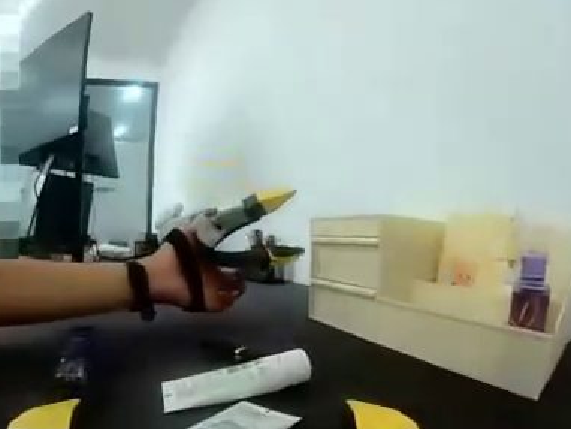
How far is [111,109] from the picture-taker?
233.4 cm

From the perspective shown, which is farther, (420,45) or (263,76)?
(263,76)

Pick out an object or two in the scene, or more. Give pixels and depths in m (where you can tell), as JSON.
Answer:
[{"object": "small dark bottle", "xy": [73, 355], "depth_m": 0.183}, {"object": "white wall", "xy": [446, 68], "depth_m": 0.472}, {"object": "purple bottle", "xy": [528, 287]}]

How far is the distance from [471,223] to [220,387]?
359mm

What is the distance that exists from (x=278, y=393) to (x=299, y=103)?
0.779 m

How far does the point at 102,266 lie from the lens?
0.295 m

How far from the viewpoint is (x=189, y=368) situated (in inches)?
9.73

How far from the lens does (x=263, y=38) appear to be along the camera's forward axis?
3.345 ft

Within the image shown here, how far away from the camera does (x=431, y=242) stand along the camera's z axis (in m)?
0.401

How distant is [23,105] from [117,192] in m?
1.802

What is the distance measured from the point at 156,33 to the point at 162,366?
8.407 ft

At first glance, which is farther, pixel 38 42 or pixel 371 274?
pixel 38 42

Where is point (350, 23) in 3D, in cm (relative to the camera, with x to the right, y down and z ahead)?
(18.1, -46.8, 66.6)

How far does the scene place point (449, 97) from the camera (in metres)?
0.475

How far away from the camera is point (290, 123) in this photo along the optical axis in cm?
88.7

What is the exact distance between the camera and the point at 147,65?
2.417 meters

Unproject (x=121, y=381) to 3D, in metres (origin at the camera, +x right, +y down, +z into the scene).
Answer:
(-0.126, 0.132, 0.201)

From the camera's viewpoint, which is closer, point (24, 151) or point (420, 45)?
point (420, 45)
